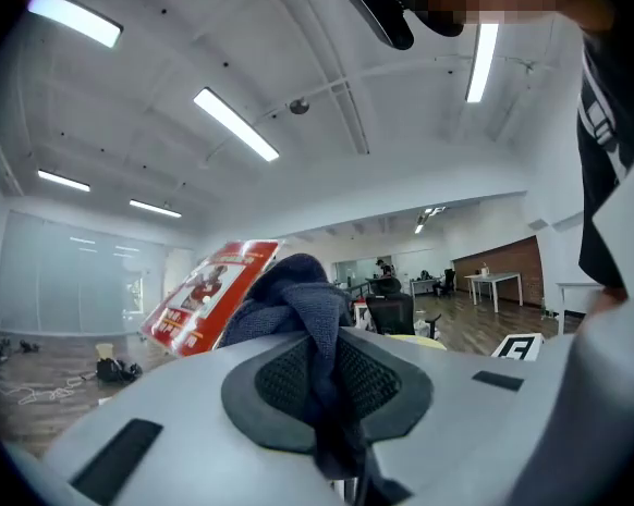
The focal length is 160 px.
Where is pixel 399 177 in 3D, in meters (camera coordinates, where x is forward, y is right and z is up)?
(2.508, 1.425, 1.306)

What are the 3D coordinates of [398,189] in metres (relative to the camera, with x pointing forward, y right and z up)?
(2.511, 1.382, 1.077)

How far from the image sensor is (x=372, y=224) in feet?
17.351

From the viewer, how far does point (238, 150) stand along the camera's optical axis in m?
2.710

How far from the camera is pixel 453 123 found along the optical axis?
189.6 centimetres

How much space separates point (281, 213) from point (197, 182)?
2305 mm

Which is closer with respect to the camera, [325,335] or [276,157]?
[325,335]

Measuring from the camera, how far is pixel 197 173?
3.047 metres

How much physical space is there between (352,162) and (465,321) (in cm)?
380.3

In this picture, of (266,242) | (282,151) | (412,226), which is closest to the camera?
(266,242)

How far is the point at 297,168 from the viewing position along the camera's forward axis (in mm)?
3320

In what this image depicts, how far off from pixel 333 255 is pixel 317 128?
4.093m

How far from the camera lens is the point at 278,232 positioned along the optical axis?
135.26 inches

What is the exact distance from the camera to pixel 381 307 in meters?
1.344

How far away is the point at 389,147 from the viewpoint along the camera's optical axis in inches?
101.33

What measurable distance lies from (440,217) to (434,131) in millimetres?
3505

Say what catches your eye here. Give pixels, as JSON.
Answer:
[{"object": "dark blue-grey cloth", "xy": [299, 295]}]

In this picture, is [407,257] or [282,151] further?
[407,257]
